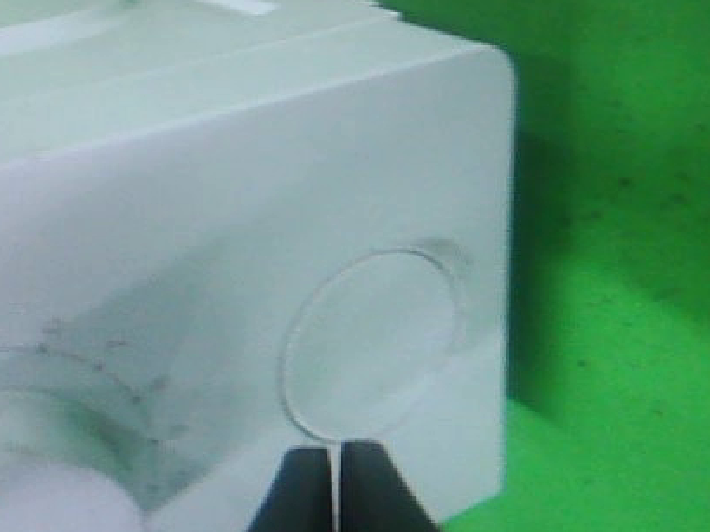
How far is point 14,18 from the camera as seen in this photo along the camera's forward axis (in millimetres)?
173

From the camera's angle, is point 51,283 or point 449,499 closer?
point 51,283

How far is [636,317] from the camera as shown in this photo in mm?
153

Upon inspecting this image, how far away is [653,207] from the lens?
14.3 centimetres

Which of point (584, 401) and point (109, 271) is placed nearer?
point (109, 271)

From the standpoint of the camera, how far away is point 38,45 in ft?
0.496

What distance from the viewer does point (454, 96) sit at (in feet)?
0.424

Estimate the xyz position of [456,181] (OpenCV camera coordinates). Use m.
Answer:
(0.015, -0.013, 0.133)

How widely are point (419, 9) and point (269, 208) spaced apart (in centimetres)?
7.5

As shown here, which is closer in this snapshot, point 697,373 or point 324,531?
point 324,531

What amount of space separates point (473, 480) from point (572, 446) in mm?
29

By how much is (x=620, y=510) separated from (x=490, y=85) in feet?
0.296

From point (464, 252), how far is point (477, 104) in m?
0.023

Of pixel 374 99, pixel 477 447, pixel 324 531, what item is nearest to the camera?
pixel 324 531

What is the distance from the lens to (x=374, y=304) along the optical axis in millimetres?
132

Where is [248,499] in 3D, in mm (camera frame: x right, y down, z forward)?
(-17, 36, 133)

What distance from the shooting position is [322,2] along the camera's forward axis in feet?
0.564

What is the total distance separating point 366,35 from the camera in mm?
145

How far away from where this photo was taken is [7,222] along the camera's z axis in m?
0.100

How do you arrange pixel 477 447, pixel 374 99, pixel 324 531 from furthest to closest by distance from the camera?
pixel 477 447 → pixel 374 99 → pixel 324 531

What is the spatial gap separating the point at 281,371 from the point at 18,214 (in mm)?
45

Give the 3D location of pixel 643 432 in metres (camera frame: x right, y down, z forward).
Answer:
(0.052, 0.030, 0.160)

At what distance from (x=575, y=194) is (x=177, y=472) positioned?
84mm
